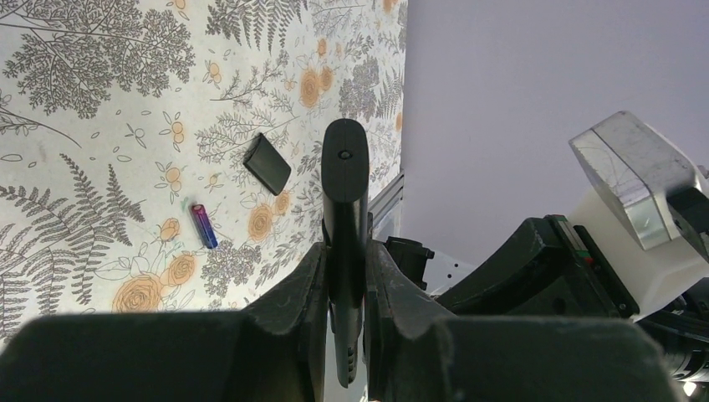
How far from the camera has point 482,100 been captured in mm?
727

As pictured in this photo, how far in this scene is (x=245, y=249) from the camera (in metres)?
0.378

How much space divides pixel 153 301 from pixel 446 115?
0.658 m

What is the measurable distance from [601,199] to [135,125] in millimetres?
284

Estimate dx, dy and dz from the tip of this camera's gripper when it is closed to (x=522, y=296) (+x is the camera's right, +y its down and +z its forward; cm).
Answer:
(8.9, 2.9, 3.7)

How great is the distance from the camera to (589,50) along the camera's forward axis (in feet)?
2.040

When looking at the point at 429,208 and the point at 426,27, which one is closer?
the point at 426,27

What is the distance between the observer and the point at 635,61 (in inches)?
23.67

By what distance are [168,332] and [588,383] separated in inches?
1.45

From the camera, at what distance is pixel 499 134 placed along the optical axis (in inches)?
29.15

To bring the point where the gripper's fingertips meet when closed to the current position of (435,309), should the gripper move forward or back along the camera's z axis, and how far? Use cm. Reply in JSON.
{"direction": "back", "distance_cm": 7.0}

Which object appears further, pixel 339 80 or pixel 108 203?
pixel 339 80

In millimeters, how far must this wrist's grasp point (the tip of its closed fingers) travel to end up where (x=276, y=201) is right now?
280

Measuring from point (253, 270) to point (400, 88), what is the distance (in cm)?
50.6

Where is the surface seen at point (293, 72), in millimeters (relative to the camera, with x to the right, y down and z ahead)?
(-70, -148, 400)

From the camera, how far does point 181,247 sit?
0.301 metres

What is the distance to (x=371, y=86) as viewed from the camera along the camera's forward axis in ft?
1.989

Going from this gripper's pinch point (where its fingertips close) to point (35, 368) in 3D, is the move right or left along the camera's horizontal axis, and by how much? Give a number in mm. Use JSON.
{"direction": "left", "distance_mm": 25}

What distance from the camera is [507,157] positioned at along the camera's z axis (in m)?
0.751

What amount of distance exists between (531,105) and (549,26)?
13.9 cm

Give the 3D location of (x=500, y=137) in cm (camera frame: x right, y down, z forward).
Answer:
(29.8, -13.9, 74.1)

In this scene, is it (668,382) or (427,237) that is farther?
(427,237)

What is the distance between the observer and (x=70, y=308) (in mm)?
229

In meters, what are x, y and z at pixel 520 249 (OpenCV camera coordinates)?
(0.082, 0.022, 0.179)

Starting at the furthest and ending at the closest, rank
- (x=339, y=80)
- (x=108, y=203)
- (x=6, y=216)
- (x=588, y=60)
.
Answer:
(x=588, y=60) > (x=339, y=80) > (x=108, y=203) > (x=6, y=216)

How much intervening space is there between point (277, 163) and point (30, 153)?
0.218 m

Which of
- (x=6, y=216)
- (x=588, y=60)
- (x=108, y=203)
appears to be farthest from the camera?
(x=588, y=60)
